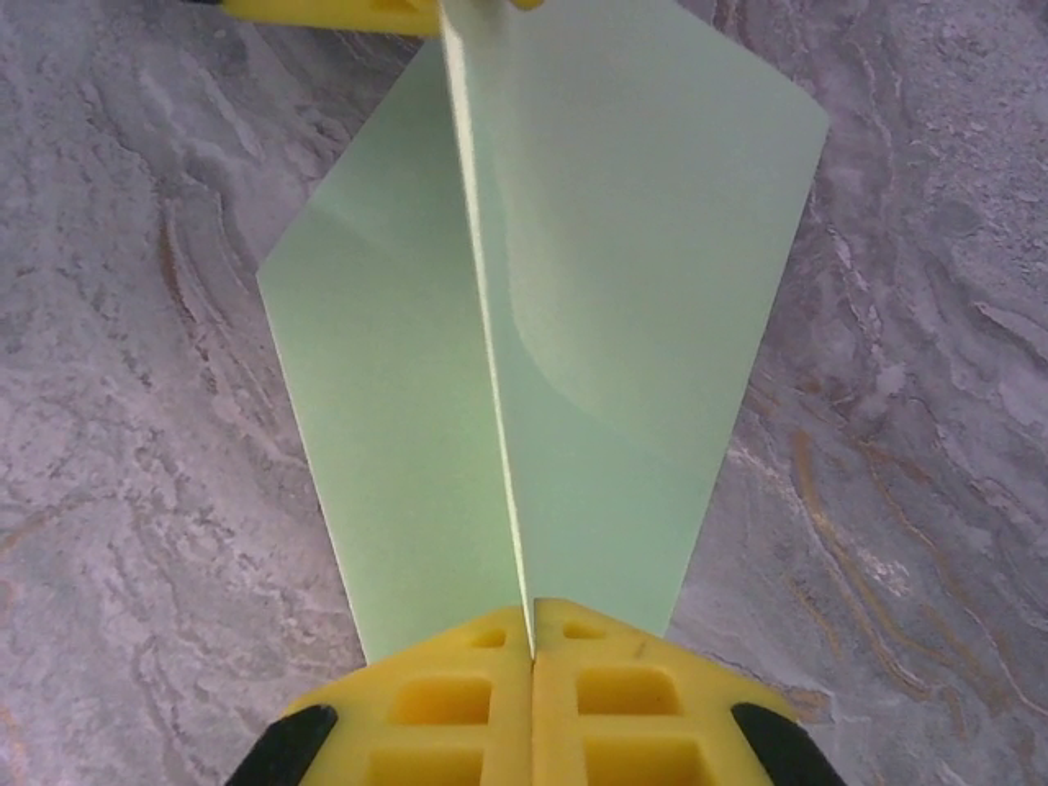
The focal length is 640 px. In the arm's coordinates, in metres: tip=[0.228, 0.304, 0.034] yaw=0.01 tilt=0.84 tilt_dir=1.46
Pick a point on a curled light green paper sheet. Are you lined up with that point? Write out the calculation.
Curled light green paper sheet: pixel (639, 156)
Spot straight below the gripper: (519, 639)
Gap right in the image ≈ 0.028 m
Gap up in the image ≈ 0.103 m
Image right, in the arm's axes = (cos(yaw), sin(yaw)) = (cos(0.01), sin(0.01)) = (1.000, 0.010)
Image up, in the arm's axes = (-sin(yaw), cos(yaw)) = (-0.010, 1.000)
Move = gap right × image right + gap up × image up = 0.028 × (1.000, 0.010) + 0.103 × (-0.010, 1.000) = (0.027, 0.103) m
New position = tip + move = (0.228, 0.304) + (0.027, 0.103) = (0.255, 0.407) m
Length of the move = √(0.027² + 0.103²) = 0.106 m
Lined up (within 0.02 m)? 0.106 ≥ 0.02, so no
